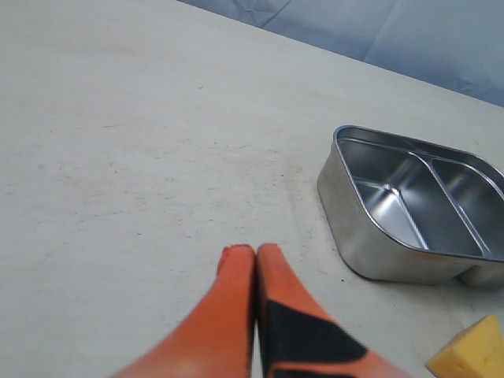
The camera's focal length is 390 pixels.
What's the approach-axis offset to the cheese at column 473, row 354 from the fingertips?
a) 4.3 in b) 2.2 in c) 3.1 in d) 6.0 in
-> a
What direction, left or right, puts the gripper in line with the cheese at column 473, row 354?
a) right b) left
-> a
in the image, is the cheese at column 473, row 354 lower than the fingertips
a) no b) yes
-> b
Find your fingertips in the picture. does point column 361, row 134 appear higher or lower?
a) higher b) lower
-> a
